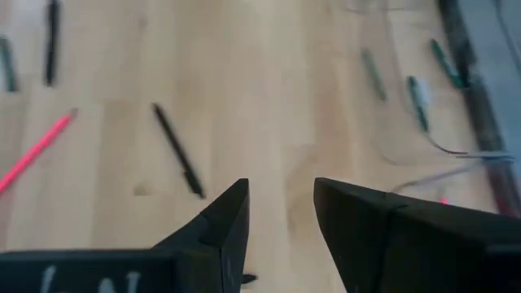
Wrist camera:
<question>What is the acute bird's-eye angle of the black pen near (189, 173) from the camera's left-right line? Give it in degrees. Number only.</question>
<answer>61</answer>
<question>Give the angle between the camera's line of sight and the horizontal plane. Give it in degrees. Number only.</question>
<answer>74</answer>
